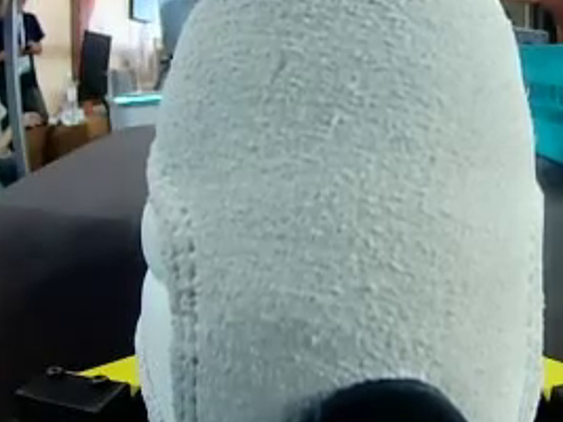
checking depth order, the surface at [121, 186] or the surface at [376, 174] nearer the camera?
The surface at [376, 174] sits closer.
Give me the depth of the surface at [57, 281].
The camera is 238 millimetres from the surface at [57, 281].
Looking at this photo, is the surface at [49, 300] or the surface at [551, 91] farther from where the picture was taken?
That would be the surface at [551, 91].
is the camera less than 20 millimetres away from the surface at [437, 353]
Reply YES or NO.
NO
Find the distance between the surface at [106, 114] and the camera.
The depth is 1862 millimetres.
